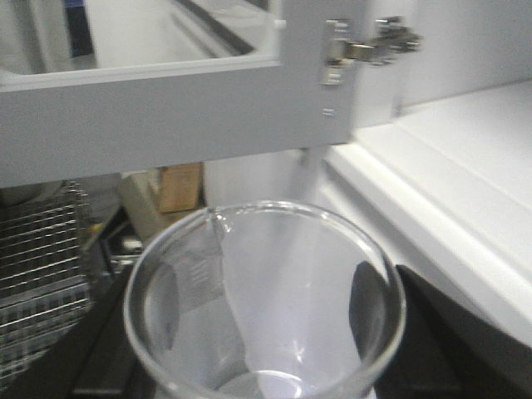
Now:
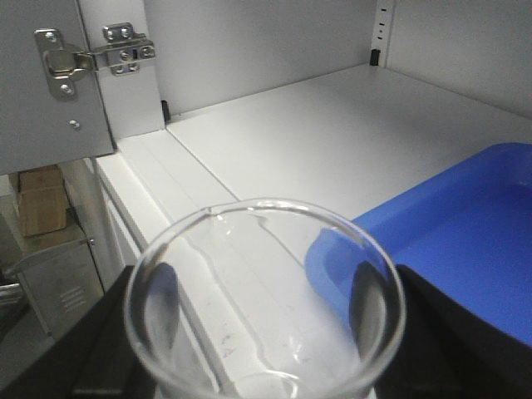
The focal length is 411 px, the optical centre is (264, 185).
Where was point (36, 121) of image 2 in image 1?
[300, 107]
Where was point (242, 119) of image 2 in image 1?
[468, 119]
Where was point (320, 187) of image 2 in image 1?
out of view
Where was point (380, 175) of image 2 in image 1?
out of view
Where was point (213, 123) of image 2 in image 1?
[438, 121]
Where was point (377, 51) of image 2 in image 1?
out of view
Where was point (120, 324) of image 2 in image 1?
on the gripper
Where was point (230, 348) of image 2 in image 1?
out of view
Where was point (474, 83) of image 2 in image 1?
out of view
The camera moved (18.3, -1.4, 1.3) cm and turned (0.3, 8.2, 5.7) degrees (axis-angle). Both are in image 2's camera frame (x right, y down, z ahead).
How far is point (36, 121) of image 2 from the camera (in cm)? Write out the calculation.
Match in image 1: (300, 107)
Lens distortion: small
Without the rotation = (300, 107) rotated by (-0.3, -8.2, -5.7) degrees = (233, 109)
Disparity in x = 233 - 36 = 197 px
Pixels from centre = 233 - 264 = -31 px
Depth = (focal length * move right - pixels from centre * move ahead) / disparity = (411 * 18.3 - (-31) * 1.3) / 197 = (7521.3 - (-40.3)) / 197 = 7561.6 / 197 = 38.4 cm
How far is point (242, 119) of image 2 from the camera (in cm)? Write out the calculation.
Match in image 1: (468, 119)
Lens distortion: small
Without the rotation = (468, 119) rotated by (-0.3, -8.2, -5.7) degrees = (392, 109)
Disparity in x = 392 - 242 = 150 px
Pixels from centre = 392 - 264 = 128 px
Depth = (focal length * move right - pixels from centre * move ahead) / disparity = (411 * 18.3 - 128 * 1.3) / 150 = (7521.3 - 166.4) / 150 = 7354.9 / 150 = 49.0 cm
